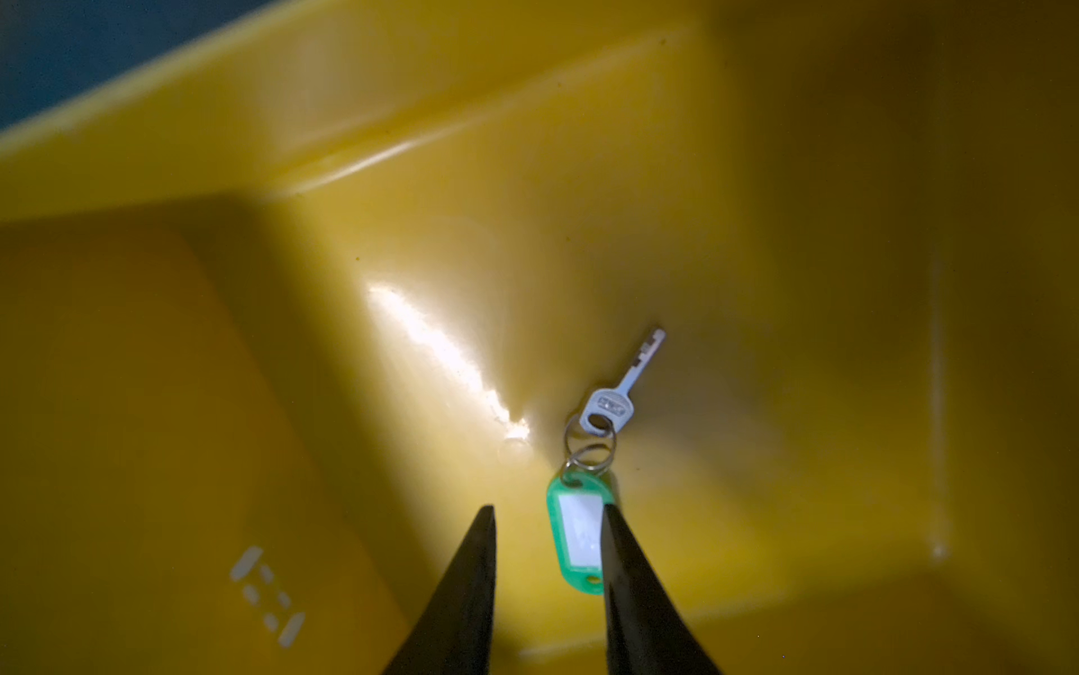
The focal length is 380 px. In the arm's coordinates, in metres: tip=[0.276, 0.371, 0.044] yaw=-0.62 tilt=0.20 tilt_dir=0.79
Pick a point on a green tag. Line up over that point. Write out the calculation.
Green tag: pixel (575, 504)
Going straight down, the gripper lands at: (537, 470)
Offset right in the picture ≈ 0.012 m
Offset up in the picture ≈ -0.008 m
Picture right, in the arm's axes = (cos(yaw), sin(yaw)) = (cos(-0.62), sin(-0.62)) = (0.814, -0.581)
Picture up, in the arm's axes = (-sin(yaw), cos(yaw)) = (0.581, 0.814)
Move = offset right × picture right + offset up × picture up = 0.012 × (0.814, -0.581) + (-0.008) × (0.581, 0.814) = (0.005, -0.013) m
Target = tip + move = (0.276, 0.371) + (0.005, -0.013) = (0.281, 0.358) m
Length of the move = √(0.005² + (-0.013)²) = 0.014 m
Lined up to begin with (within 0.02 m)? 0.014 < 0.02, so yes
